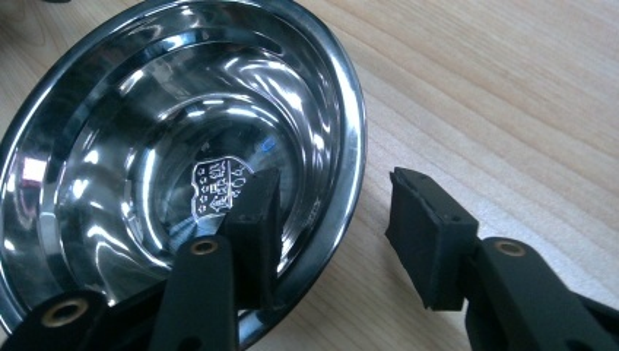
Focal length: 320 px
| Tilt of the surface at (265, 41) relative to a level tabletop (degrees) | 65 deg |
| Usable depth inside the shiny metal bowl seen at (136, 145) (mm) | 42mm |
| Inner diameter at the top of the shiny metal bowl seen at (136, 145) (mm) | 121mm |
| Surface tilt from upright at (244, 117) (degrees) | 63 deg |
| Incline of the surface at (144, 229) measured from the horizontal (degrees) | 23 deg |
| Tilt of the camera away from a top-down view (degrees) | 23 deg |
